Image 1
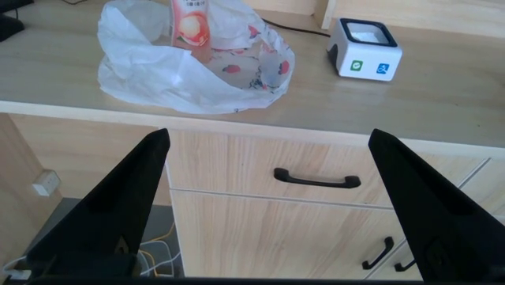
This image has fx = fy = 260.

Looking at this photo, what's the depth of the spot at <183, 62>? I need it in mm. Approximately 258 millimetres.
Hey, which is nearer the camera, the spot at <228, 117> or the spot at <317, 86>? The spot at <228, 117>.
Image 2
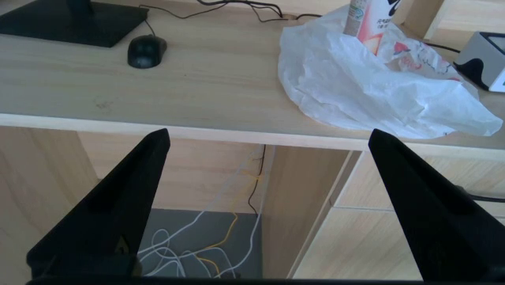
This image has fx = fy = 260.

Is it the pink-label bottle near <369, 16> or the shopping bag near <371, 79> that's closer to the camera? The shopping bag.
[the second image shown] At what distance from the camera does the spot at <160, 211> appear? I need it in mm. Approximately 1250 millimetres.
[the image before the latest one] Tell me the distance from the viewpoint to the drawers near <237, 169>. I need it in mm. Approximately 365 millimetres.
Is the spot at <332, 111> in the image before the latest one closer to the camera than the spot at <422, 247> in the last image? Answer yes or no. No.
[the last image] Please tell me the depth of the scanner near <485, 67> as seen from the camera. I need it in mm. Approximately 464 millimetres.
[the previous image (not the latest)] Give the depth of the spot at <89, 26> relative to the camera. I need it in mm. Approximately 499 millimetres.
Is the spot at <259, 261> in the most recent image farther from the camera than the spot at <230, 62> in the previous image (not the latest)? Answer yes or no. Yes.
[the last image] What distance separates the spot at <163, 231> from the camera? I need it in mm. Approximately 1185 millimetres.
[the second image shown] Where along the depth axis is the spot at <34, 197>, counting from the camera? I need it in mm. Approximately 759 millimetres.
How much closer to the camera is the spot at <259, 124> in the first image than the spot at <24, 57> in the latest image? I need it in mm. 72 millimetres.
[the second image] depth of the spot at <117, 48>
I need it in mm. Approximately 447 millimetres.
